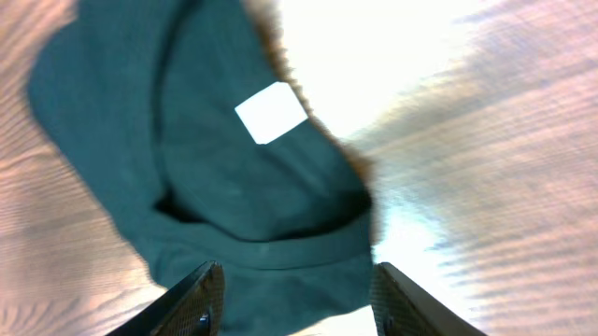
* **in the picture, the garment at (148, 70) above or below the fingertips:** above
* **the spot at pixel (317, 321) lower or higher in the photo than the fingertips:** lower
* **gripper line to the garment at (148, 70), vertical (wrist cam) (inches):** 1.7 up
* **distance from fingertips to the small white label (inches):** 5.3
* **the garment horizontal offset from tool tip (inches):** 4.5 left
